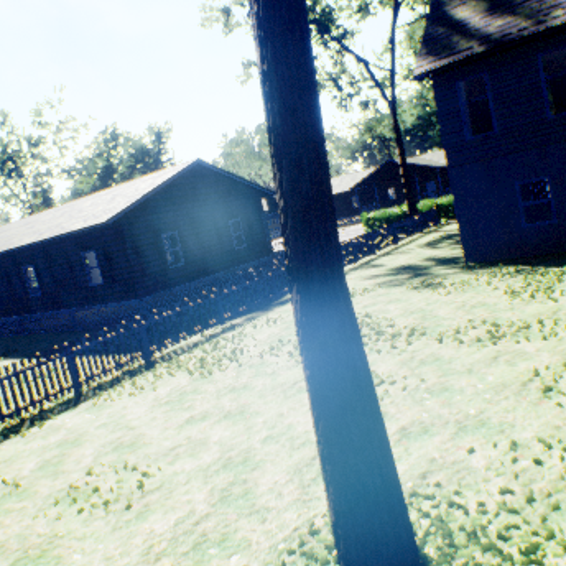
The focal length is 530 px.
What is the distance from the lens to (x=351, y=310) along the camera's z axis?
4.43 m

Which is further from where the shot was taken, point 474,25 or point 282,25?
point 474,25

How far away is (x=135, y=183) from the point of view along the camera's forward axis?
26225 millimetres

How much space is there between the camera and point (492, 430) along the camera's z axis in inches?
270

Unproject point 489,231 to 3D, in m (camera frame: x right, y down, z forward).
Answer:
(7.17, -1.84, 19.00)

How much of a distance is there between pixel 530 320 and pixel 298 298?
8457mm

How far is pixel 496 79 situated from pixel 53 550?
18.2m

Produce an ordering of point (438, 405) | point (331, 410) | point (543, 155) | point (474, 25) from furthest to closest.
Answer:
point (474, 25) > point (543, 155) > point (438, 405) > point (331, 410)

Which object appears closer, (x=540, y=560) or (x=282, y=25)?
(x=282, y=25)

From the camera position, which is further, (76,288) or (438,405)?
(76,288)

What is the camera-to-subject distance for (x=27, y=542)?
20.7 feet

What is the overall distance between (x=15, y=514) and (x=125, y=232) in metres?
15.7

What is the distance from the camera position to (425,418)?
24.8 ft

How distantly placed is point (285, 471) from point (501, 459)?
8.38 feet

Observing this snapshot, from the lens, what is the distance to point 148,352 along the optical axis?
1492cm

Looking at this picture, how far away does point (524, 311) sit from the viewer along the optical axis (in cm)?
1191

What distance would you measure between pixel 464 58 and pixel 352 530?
57.1 feet

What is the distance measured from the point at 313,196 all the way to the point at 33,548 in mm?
5403

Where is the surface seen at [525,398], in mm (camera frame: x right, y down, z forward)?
(3321, 1597, 7551)

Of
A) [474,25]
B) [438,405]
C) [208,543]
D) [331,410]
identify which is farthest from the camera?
[474,25]

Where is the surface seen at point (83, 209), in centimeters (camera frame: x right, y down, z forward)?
(-1002, -366, 2553)

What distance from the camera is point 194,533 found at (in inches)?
229

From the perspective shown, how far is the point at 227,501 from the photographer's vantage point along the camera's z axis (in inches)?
251
